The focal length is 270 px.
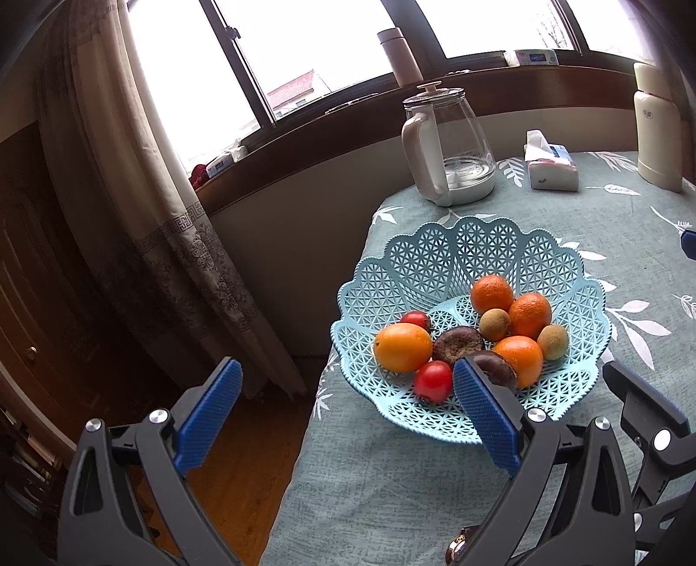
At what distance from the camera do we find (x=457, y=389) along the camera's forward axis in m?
0.105

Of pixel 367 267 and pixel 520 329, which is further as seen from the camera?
pixel 367 267

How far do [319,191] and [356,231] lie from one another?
0.153 m

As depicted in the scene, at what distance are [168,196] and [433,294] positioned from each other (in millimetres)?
795

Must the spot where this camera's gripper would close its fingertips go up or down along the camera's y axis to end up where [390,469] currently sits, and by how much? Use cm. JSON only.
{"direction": "down", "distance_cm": 8.7}

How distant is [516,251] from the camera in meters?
0.222

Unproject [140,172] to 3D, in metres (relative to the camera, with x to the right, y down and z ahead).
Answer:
(-0.687, -0.379, 0.643)

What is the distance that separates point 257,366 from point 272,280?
388mm

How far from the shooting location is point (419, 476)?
5.25 inches

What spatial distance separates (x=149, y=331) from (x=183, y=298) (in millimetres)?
443

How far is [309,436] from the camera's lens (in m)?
0.193

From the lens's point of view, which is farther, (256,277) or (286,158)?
(256,277)

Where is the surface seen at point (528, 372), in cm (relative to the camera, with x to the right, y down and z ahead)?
(12.0, 5.7, 13.9)

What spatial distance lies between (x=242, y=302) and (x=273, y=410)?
1.883 feet

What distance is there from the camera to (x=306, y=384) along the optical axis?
43.96 inches

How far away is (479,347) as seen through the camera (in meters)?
0.172

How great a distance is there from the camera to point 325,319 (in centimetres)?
100.6

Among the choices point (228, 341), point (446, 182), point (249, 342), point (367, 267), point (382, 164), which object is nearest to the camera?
point (367, 267)

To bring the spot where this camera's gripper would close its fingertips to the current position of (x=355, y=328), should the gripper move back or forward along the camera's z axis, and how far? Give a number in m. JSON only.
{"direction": "forward", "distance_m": 0.080}

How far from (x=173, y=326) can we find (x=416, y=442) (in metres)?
1.255

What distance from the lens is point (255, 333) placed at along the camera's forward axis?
92.8 centimetres

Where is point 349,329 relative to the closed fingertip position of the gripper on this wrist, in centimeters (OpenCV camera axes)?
(0.4, -0.1, 7.6)

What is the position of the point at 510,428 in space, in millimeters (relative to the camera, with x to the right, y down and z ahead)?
(50, 43, 61)

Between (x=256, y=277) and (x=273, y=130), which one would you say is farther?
(x=256, y=277)

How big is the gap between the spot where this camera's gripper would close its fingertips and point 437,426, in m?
0.073

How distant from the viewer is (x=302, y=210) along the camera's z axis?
0.755 metres

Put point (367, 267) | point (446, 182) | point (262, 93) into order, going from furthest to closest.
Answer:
point (262, 93)
point (446, 182)
point (367, 267)
